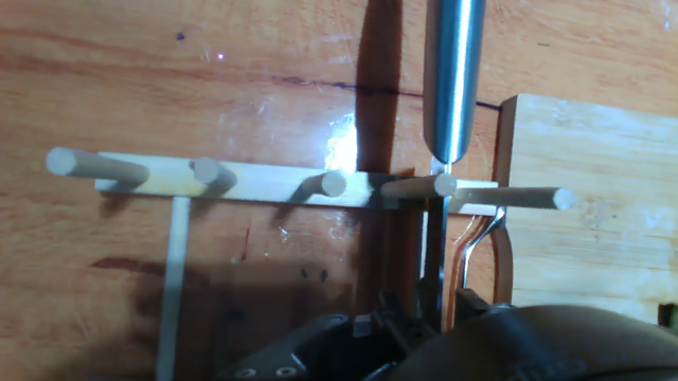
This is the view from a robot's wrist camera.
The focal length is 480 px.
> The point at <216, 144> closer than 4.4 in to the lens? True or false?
false
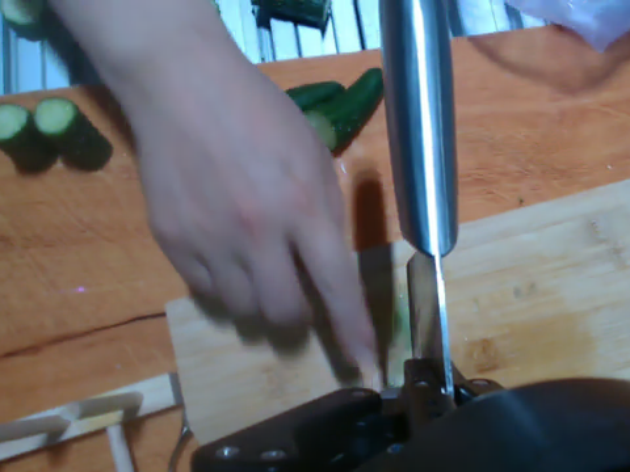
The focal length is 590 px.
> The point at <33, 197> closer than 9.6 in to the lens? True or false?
false
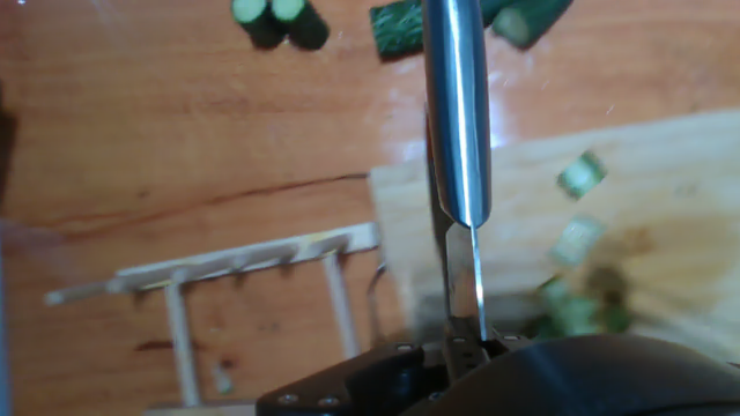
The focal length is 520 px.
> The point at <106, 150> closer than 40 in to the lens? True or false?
true
